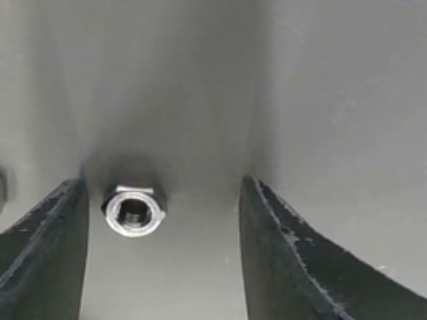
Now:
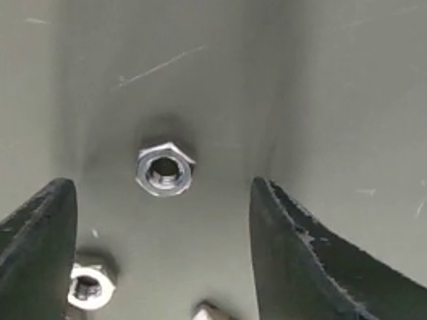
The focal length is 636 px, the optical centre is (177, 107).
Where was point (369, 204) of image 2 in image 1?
[186, 206]
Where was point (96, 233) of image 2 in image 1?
out of view
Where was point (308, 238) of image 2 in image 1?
on the gripper
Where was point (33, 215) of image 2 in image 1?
on the gripper
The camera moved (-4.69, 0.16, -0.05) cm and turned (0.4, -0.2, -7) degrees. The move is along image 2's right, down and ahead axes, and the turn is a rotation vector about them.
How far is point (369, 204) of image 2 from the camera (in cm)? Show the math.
In image 1: (186, 206)
Lens distortion: small
Corrected for the turn = (186, 206) rotated by (-0.4, 0.2, 7) degrees = (176, 211)
Shift in x = 176 − 369 = -193 px
Pixels from centre = 176 − 177 = -1 px
Depth = (focal length × move right − pixels from centre × move ahead) ÷ shift = (636 × (-4.69) − (-1) × (-0.05)) ÷ (-193) = (-2982.84 − 0.05) ÷ (-193) = -2982.89 ÷ (-193) = 15.5 cm
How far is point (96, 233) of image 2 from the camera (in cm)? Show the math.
In image 1: out of view, so can't triangulate
Depth ≈ 16.2 cm
